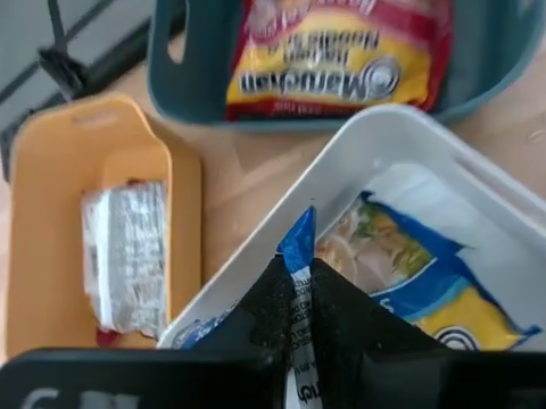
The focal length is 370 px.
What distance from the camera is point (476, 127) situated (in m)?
0.222

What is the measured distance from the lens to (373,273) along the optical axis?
0.711 ft

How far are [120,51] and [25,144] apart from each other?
0.123 meters

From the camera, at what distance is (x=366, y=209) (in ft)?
0.739

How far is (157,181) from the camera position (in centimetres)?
30.1

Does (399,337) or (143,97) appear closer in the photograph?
(399,337)

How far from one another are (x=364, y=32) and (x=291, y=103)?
0.185ft

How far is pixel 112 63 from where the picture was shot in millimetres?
354

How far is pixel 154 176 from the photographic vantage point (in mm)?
329

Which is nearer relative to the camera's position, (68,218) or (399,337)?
(399,337)

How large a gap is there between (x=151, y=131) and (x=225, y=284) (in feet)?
0.401

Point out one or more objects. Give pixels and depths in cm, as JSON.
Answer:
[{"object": "silver-backed packet", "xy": [126, 256], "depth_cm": 30.1}, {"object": "teal bin", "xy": [178, 78], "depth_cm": 25.9}, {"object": "yellow bin", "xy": [52, 181], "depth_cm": 33.4}, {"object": "blue-and-yellow packet", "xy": [416, 283], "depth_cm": 20.4}]

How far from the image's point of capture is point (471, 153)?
15.1cm

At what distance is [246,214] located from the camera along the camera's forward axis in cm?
28.6

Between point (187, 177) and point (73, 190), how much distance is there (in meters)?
0.149

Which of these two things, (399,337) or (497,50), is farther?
(497,50)

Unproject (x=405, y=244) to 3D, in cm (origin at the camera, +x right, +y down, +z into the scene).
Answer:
(7.6, 2.3, 21.5)

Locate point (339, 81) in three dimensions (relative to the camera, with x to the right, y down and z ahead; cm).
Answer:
(3.8, -7.1, 21.4)
